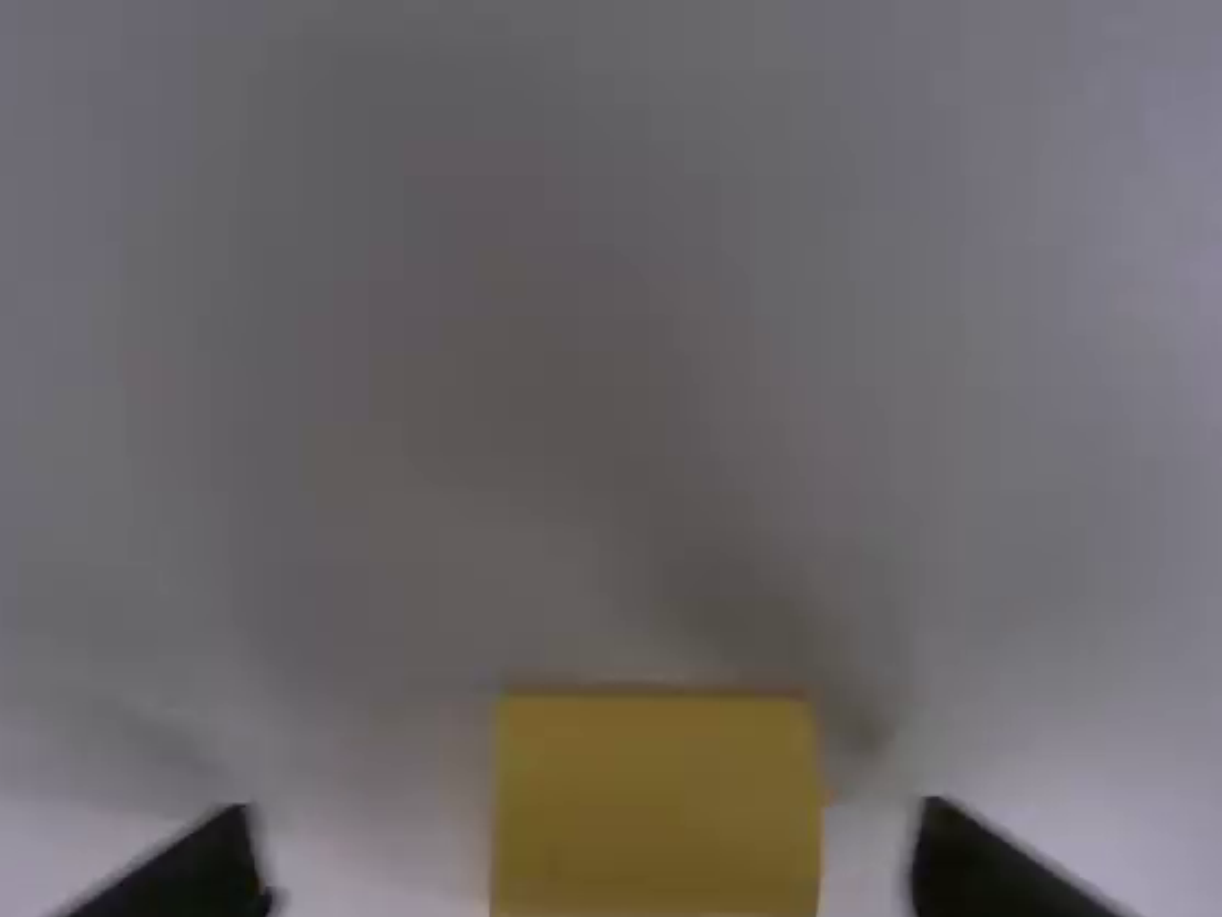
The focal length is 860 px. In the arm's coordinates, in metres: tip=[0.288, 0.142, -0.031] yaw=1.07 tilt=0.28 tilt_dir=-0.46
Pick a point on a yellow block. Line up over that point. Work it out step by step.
Yellow block: pixel (657, 823)
Going straight down, the gripper lands at: (588, 851)
Error right in the picture: about 0.006 m
Error up in the picture: about 0.014 m
Picture right, in the arm's axes = (cos(yaw), sin(yaw)) = (cos(1.07), sin(1.07)) = (0.480, 0.877)
Picture up, in the arm's axes = (-sin(yaw), cos(yaw)) = (-0.877, 0.480)
Move = error right * picture right + error up * picture up = 0.006 * (0.480, 0.877) + 0.014 * (-0.877, 0.480) = (-0.009, 0.012) m
Goal = tip + move = (0.288, 0.142) + (-0.009, 0.012) = (0.279, 0.154) m
Length of the move = sqrt((-0.009)^2 + 0.012^2) = 0.015 m
Lined up before the move (within 0.02 m)? 0.015 < 0.02, so yes
